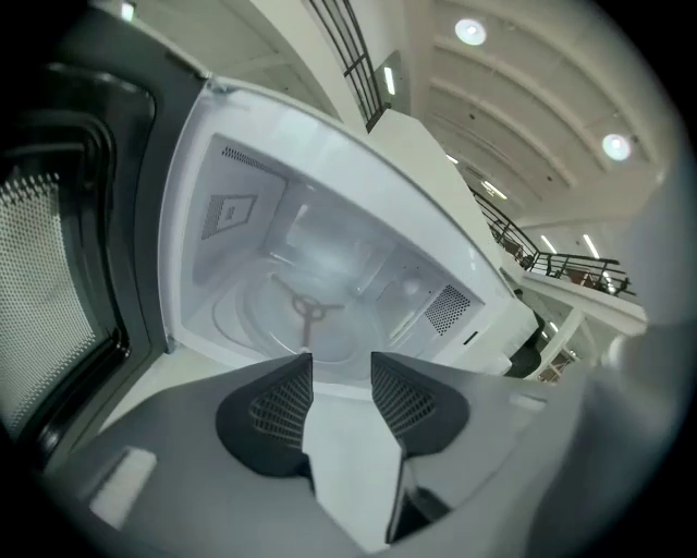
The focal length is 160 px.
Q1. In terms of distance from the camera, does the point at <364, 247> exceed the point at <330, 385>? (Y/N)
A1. Y

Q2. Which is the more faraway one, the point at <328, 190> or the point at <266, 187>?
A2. point at <266, 187>

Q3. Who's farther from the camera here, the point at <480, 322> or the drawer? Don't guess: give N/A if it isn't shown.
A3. N/A

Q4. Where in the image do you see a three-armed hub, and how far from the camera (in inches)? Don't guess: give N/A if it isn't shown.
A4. <307, 310>, 10.9 inches

